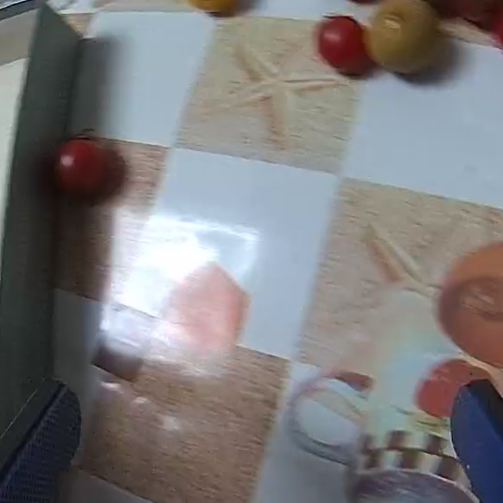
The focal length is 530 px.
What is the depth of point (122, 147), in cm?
20.5
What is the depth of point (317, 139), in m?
0.185
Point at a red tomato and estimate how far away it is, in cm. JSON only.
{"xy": [83, 168], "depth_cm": 19.0}
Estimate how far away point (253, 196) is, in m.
0.186
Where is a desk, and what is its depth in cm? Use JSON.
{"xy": [433, 141], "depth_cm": 17.4}
